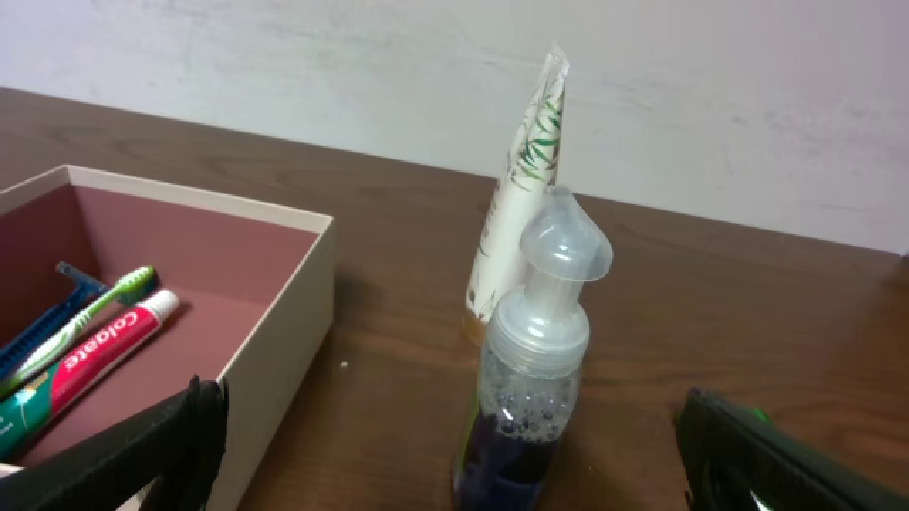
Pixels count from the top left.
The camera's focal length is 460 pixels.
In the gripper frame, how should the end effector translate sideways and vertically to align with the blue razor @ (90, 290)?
left: 25.5 cm; down: 8.6 cm
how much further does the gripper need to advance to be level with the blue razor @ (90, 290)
20.8 cm
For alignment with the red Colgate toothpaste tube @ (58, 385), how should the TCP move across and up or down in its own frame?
left: 21.5 cm; down: 9.8 cm
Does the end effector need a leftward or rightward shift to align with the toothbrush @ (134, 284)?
left
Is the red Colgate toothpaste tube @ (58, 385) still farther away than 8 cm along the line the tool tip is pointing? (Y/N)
Y
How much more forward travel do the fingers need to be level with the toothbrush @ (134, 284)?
21.2 cm
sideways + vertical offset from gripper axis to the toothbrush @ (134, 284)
left: 22.6 cm; down: 8.4 cm
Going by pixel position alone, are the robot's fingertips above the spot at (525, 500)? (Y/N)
Y
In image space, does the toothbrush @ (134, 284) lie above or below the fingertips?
above
